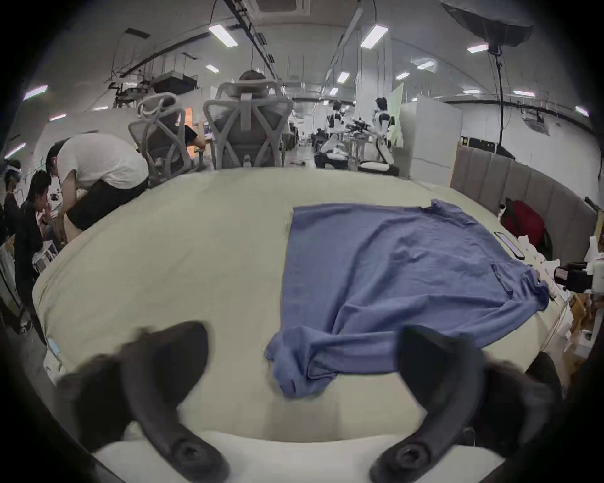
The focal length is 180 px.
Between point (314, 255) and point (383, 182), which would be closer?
point (314, 255)

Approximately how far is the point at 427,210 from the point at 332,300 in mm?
480

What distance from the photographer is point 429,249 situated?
0.985 ft

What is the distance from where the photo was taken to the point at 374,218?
40.7cm

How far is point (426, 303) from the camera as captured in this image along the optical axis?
18.8 centimetres

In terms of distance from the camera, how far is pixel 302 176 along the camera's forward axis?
31.71 inches

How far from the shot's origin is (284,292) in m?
0.22

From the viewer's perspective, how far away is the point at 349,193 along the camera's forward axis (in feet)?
1.98

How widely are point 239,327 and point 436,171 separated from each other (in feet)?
12.01

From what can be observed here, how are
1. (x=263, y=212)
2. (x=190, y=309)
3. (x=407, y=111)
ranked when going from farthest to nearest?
(x=407, y=111), (x=263, y=212), (x=190, y=309)

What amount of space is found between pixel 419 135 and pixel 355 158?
1657mm

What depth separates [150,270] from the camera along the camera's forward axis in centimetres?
23.2

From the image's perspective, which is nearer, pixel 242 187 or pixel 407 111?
pixel 242 187

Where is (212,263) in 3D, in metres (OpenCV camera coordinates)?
(-0.144, 0.034, 0.262)

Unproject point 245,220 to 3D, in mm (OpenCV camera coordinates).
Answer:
(-130, -48, 394)

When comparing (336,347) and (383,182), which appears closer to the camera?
(336,347)

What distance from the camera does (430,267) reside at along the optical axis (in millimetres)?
263

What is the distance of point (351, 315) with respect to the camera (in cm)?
18.3

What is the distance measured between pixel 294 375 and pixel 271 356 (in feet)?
0.10

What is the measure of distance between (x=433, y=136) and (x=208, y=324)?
11.957 feet

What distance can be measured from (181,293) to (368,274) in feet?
0.88

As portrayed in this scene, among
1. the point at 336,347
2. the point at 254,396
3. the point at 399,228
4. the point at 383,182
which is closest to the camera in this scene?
the point at 254,396

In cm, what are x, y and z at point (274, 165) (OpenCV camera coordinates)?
(-19.7, -54.6, 119.0)
